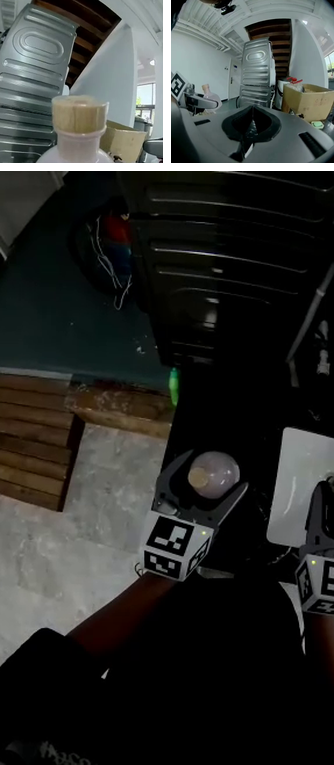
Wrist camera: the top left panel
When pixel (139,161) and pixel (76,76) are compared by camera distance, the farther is pixel (76,76).
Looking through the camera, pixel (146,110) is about 422 cm away.
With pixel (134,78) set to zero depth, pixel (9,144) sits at -78 cm.
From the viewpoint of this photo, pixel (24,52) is 59 cm away.
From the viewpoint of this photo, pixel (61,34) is 78 cm away.
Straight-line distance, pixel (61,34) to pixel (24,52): 33 cm.
